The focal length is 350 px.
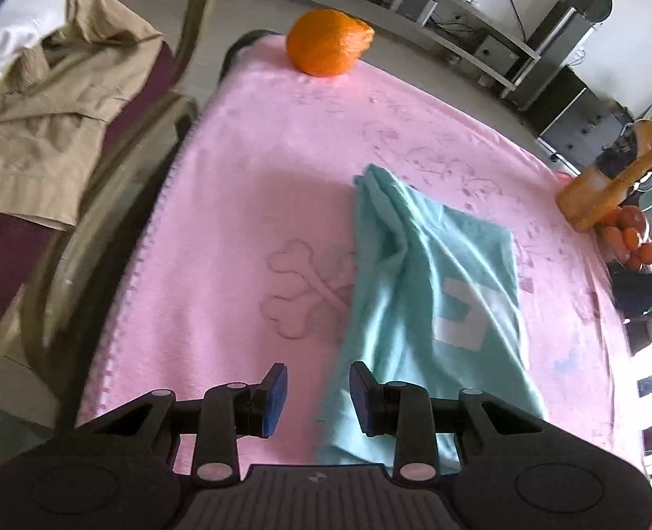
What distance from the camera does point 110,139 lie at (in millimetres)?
203

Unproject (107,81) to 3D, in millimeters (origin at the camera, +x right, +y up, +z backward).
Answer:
(-151, 133, -183)

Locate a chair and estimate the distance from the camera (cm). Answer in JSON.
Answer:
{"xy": [96, 183], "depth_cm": 19.1}

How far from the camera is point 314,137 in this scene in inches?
13.02

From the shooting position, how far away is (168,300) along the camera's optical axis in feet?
0.636

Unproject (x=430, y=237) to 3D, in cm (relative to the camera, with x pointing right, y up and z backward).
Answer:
(8.0, 2.1, -25.9)

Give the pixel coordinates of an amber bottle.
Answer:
(614, 179)

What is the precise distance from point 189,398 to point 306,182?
0.195m

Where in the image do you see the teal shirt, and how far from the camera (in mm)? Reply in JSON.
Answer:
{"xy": [414, 286], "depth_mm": 241}

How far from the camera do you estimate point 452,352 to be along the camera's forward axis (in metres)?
0.234

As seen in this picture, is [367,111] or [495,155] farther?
[495,155]

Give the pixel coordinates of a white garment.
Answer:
(3,43)

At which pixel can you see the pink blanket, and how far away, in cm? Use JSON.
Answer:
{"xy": [241, 221], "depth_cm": 24.5}

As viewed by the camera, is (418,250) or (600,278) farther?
(600,278)

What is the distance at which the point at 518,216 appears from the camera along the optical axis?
425mm

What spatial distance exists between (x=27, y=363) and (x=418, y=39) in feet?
8.033

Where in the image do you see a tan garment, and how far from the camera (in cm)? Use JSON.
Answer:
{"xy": [50, 113], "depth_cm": 15.5}

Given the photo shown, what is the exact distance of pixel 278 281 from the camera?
9.11 inches

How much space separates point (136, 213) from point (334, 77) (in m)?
0.329

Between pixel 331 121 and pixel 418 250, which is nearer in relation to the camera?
pixel 418 250

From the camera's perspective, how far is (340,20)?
13.57 inches

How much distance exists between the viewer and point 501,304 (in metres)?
0.295

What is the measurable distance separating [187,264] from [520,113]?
2588 mm
